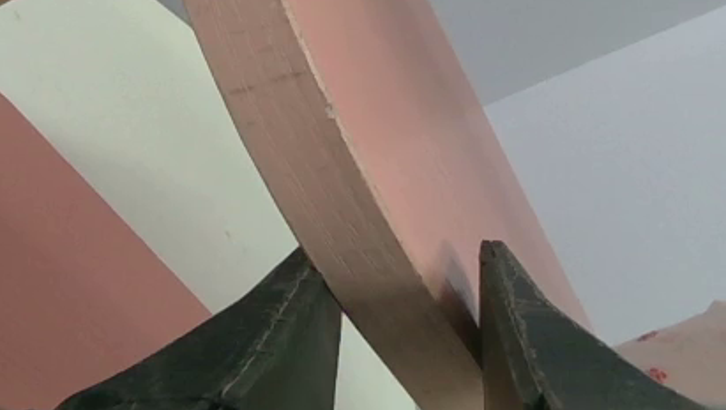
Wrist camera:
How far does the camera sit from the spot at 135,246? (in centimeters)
37
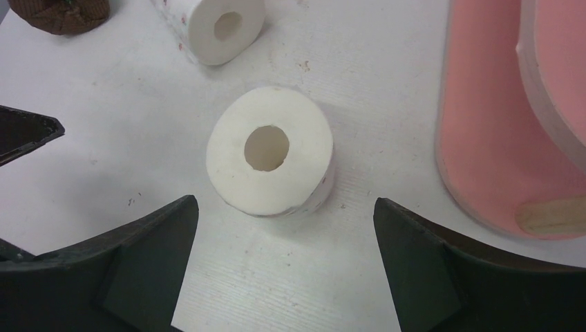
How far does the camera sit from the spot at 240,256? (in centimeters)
35
